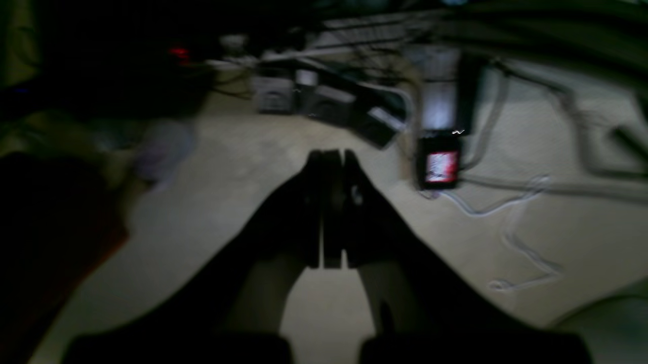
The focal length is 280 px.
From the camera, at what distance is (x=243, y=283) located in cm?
6.0
